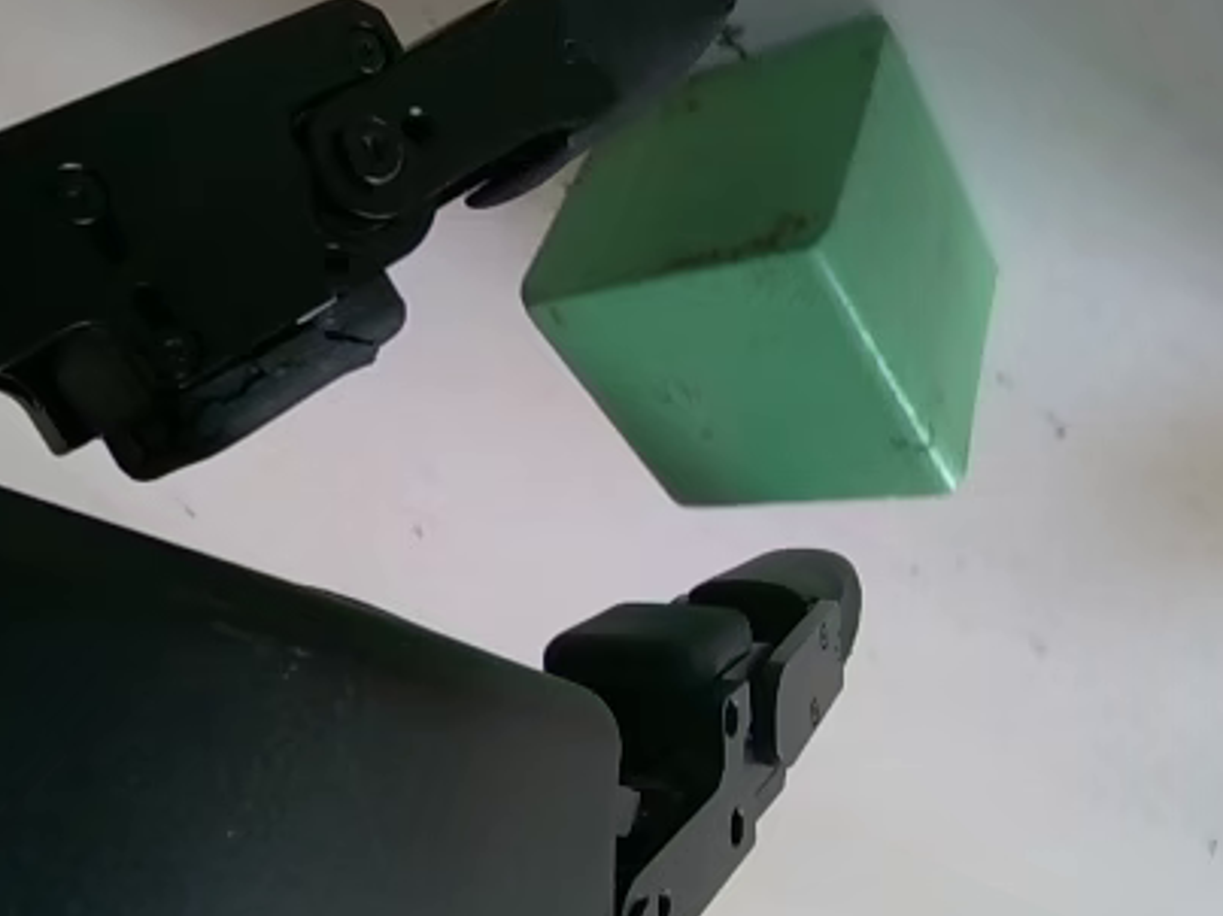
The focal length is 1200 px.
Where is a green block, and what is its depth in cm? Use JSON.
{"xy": [766, 268], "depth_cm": 14.8}
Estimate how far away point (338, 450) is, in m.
0.328
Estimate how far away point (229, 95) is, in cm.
8.7
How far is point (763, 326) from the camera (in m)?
0.155
